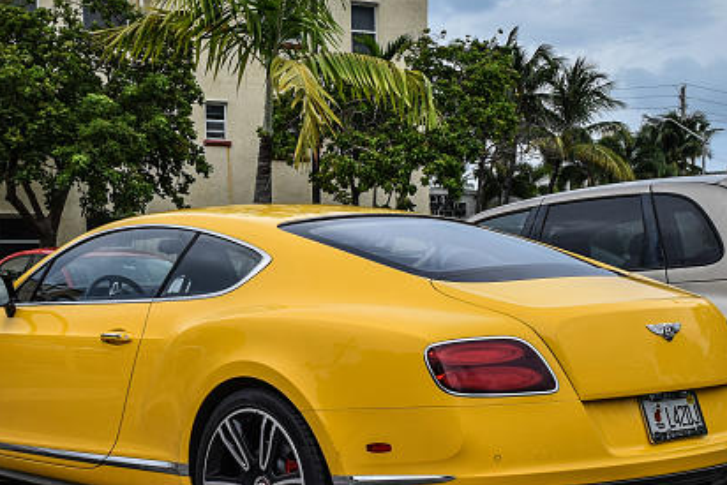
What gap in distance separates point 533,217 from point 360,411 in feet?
12.7

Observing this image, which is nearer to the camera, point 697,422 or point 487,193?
point 697,422

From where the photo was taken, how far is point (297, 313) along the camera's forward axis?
4323 mm

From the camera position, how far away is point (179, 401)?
4.63 metres

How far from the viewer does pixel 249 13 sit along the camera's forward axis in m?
13.3

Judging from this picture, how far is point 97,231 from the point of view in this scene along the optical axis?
18.5 ft

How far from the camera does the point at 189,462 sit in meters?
4.61

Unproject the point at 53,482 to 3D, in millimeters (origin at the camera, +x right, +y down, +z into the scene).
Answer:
(-1422, 1102, 5364)

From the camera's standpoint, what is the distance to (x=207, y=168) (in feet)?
90.5

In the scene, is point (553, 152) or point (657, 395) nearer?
point (657, 395)

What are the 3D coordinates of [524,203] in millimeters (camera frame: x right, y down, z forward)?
(1052, -252, 7793)

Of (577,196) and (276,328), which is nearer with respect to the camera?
(276,328)

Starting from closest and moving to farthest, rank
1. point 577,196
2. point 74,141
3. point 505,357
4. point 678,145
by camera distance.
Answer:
point 505,357 < point 577,196 < point 74,141 < point 678,145

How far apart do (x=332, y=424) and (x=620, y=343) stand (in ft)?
3.44

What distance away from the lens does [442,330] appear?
156 inches

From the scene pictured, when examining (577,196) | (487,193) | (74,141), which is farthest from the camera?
(487,193)

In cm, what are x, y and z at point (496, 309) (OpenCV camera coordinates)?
(46, 23, 410)

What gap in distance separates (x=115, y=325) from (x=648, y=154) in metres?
56.8

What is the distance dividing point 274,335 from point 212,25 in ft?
31.7

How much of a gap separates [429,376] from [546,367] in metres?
0.40

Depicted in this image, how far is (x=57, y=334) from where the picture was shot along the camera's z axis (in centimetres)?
535

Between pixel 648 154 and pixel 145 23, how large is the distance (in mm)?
49021

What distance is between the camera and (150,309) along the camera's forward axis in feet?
16.2
